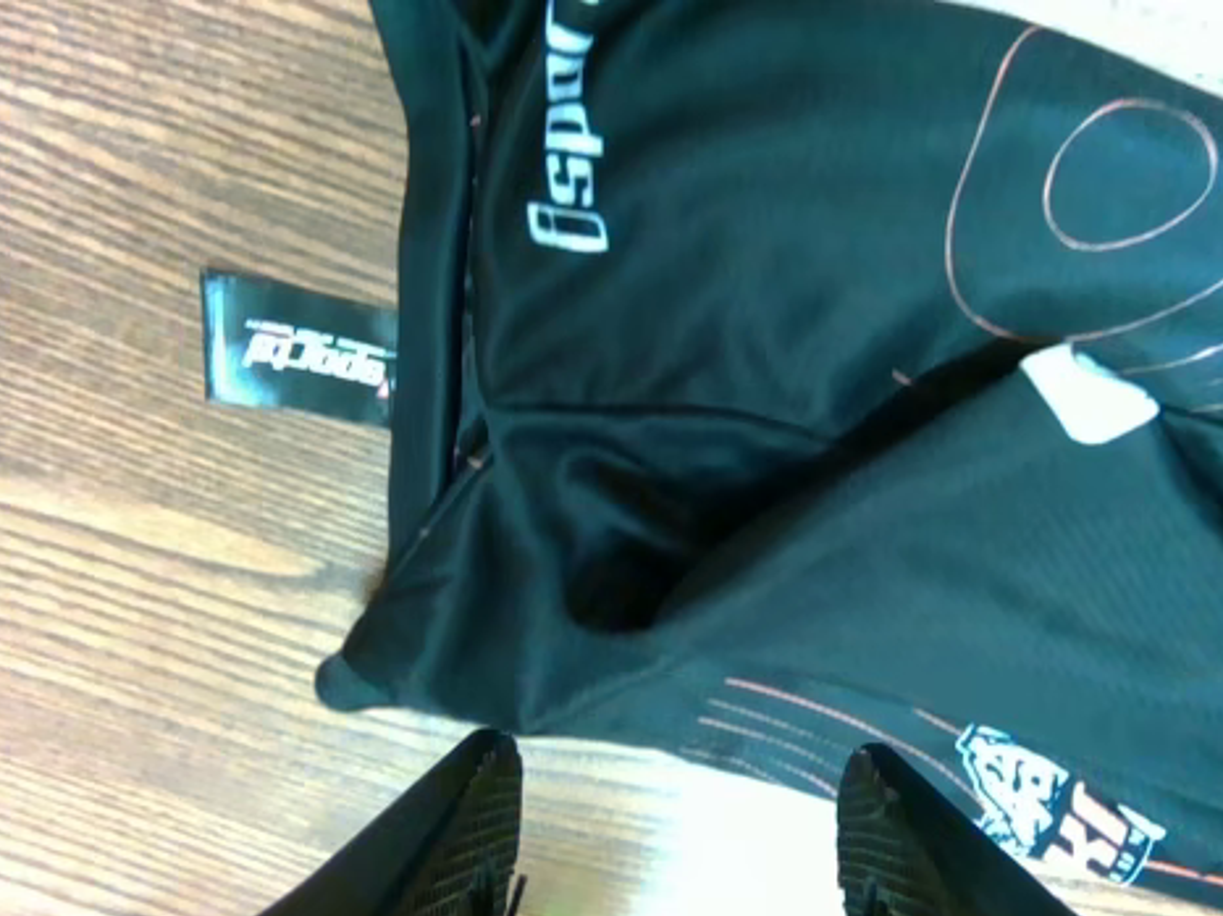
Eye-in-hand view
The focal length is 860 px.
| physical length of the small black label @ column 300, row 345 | 1.8 inches. |
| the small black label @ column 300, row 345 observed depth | 7.5 inches. |
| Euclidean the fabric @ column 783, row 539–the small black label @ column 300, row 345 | 4.5 inches. |
